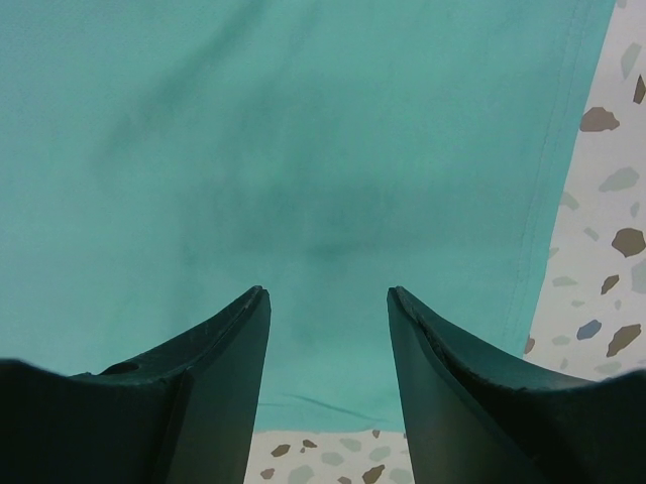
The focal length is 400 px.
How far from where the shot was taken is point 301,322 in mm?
222

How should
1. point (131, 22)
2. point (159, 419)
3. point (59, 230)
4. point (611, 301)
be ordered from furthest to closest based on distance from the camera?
point (611, 301), point (59, 230), point (131, 22), point (159, 419)

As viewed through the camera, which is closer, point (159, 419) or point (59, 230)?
point (159, 419)

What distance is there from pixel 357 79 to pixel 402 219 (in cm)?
7.1

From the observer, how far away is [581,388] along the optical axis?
1.60 inches

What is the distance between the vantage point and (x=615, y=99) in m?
0.19

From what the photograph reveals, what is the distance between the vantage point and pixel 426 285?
219 millimetres

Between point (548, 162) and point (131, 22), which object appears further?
point (548, 162)

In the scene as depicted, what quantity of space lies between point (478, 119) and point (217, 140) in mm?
123

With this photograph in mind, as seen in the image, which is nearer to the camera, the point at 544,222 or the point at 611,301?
the point at 544,222

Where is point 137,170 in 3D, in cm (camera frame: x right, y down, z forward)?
(-9.0, -3.6, 18.4)

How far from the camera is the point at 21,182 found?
0.18 meters

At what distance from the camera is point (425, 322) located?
0.11 metres

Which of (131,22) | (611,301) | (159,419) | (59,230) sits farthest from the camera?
(611,301)

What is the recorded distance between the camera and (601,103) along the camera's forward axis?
18.8cm

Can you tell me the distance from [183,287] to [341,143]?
0.11m

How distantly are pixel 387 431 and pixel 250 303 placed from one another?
0.587 ft

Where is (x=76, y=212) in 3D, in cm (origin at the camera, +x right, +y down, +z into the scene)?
(-12.3, -1.7, 19.0)

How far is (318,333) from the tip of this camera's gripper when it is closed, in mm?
82

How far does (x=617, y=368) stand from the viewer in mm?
251

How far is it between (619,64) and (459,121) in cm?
7.7

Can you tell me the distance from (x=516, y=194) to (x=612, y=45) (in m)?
0.08

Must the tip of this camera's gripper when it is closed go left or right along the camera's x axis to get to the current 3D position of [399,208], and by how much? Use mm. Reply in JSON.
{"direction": "right", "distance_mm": 36}

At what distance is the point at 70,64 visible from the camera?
0.544 feet

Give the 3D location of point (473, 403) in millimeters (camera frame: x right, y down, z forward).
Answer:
(22, 24, 62)

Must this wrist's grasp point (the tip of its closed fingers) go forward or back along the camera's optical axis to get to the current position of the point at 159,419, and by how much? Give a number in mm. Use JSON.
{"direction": "back", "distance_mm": 93}

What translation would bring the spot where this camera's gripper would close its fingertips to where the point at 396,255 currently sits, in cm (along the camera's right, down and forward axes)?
(3.6, -1.4, 6.1)
